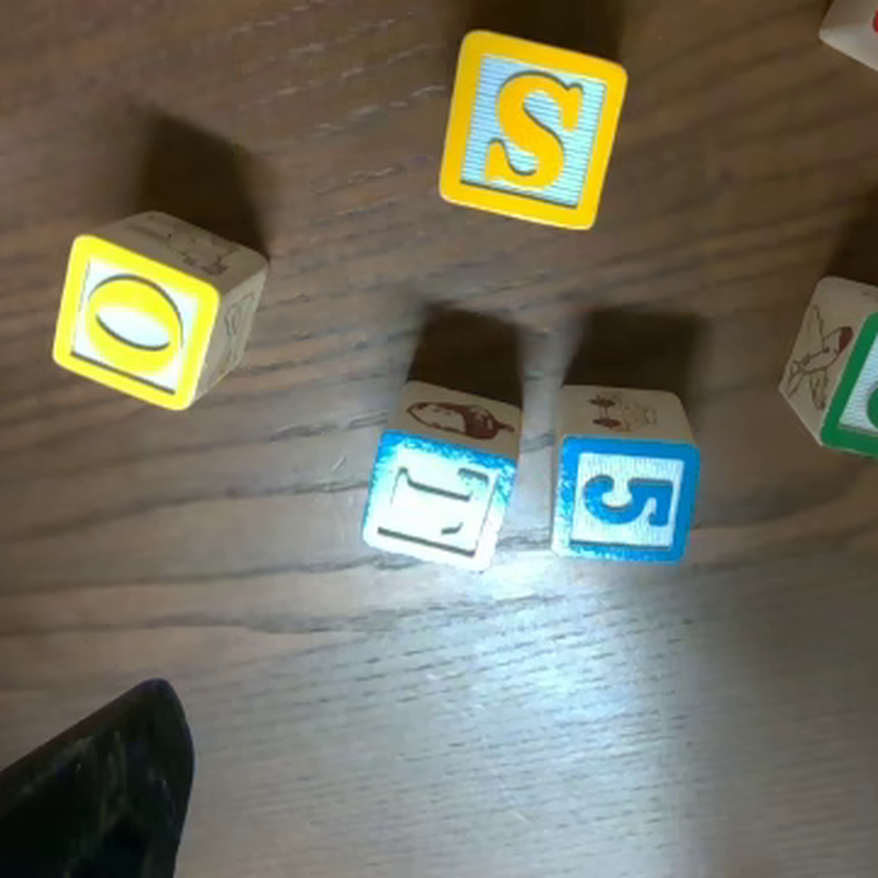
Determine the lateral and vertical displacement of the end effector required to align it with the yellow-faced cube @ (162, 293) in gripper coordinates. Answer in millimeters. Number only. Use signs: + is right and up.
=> (-74, 32)
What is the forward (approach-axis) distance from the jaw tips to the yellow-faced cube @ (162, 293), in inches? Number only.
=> 3
